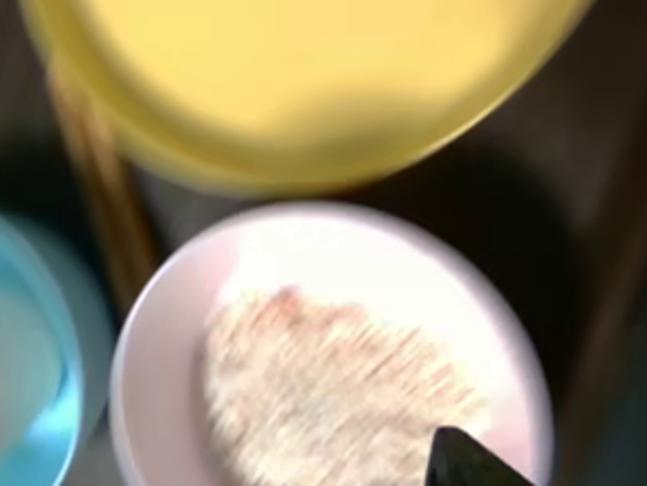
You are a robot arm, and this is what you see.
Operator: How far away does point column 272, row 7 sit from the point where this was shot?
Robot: Around 24 centimetres.
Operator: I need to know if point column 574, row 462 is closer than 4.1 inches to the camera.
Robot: No.
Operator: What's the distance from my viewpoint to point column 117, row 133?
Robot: 24 centimetres from the camera.
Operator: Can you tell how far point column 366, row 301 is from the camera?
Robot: About 23 centimetres from the camera.
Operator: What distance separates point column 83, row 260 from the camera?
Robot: Maybe 27 centimetres.
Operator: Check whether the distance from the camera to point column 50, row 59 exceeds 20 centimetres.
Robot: Yes.
